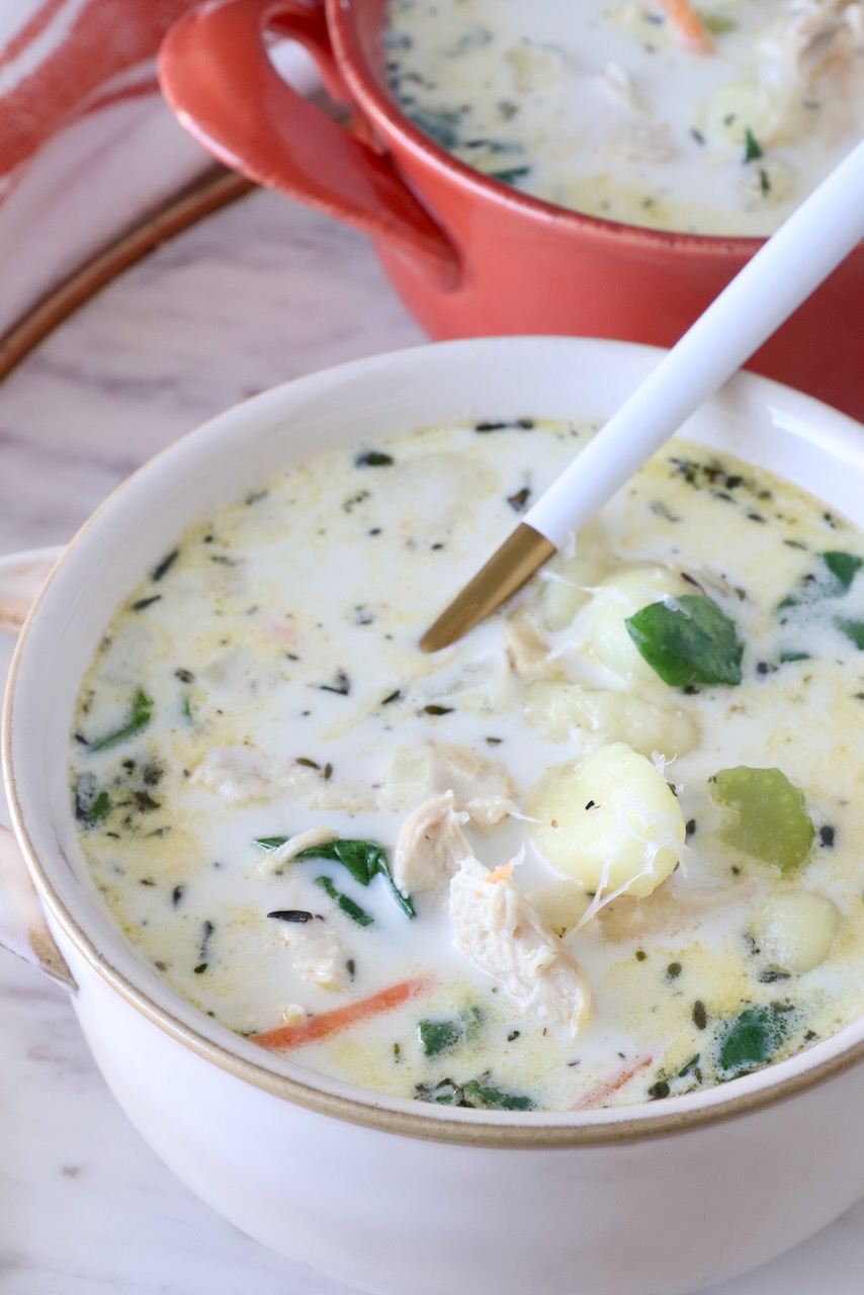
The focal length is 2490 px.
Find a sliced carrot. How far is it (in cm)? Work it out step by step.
Location: (343, 1016)
Edges: (259, 1046), (434, 981)
Size in pixels = sqrt((434 - 259)^2 + (1046 - 981)^2) = 187 px
Physical size: about 2.6 cm
Distance = focal length * physical size / size in pixels = 2490 * 2.6 / 187 = 34.6 cm
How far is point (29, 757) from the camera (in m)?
0.364
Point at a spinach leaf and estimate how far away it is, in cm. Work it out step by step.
Location: (352, 860)
Edges: (255, 837), (414, 905)
Size in pixels = sqrt((414 - 255)^2 + (905 - 837)^2) = 173 px
Physical size: about 2.5 cm
Distance = focal length * physical size / size in pixels = 2490 * 2.5 / 173 = 36.0 cm
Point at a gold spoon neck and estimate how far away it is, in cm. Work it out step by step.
Location: (490, 586)
Edges: (424, 651), (544, 535)
Size in pixels = sqrt((544 - 424)^2 + (651 - 535)^2) = 167 px
Physical size: about 2.7 cm
Distance = focal length * physical size / size in pixels = 2490 * 2.7 / 167 = 40.3 cm
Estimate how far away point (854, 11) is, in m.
0.495
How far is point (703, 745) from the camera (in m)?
0.381
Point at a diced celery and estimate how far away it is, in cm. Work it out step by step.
Location: (765, 814)
Edges: (724, 769), (803, 861)
Size in pixels = sqrt((803 - 724)^2 + (861 - 769)^2) = 121 px
Physical size: about 1.8 cm
Distance = focal length * physical size / size in pixels = 2490 * 1.8 / 121 = 37.0 cm
